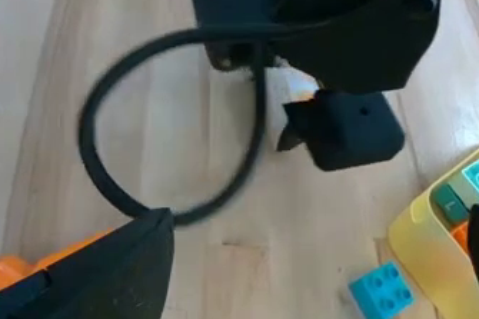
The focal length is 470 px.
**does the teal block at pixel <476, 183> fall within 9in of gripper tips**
no

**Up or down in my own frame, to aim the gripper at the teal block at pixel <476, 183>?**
down

